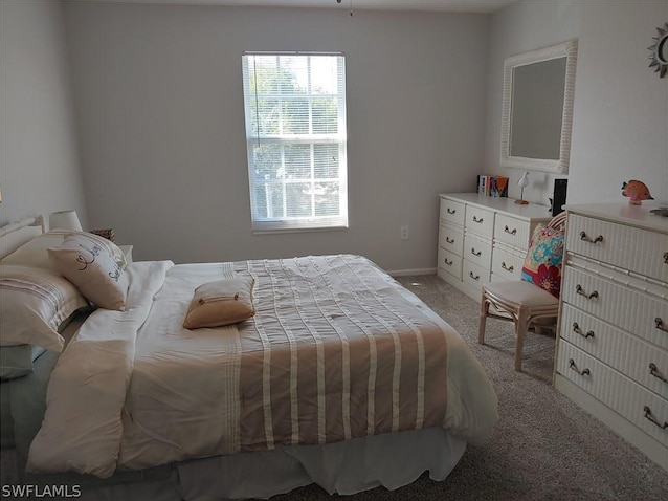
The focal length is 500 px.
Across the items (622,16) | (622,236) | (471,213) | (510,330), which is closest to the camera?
(622,236)

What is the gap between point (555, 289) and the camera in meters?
2.90

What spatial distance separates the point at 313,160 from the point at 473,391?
9.56 ft

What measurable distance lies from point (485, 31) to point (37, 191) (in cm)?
382

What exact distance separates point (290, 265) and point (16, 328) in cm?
153

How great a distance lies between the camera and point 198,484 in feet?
5.99

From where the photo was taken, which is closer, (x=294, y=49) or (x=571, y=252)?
(x=571, y=252)

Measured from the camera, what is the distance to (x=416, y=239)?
15.6ft

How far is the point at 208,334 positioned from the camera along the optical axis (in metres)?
1.95

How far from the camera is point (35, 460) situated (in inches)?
61.4

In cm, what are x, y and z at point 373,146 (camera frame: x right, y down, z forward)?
(35, -94, 446)

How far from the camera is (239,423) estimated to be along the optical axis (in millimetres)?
1739

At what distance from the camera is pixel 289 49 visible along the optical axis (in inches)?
163

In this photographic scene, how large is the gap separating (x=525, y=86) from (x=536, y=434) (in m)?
2.79

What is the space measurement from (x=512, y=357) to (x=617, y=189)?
113 cm

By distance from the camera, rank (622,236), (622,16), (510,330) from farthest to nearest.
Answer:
1. (510,330)
2. (622,16)
3. (622,236)

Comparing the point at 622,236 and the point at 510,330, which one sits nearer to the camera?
the point at 622,236

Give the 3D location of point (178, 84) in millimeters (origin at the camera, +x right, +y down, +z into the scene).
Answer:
(-1268, -1353, 4047)

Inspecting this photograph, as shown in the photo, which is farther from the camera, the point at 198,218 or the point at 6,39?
the point at 198,218

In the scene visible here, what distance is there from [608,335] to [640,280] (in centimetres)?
32

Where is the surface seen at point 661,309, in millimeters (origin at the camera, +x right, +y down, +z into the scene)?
(1292, 233, 1960)

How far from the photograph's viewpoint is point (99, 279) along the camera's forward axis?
210 centimetres

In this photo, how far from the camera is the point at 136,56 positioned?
3947 mm
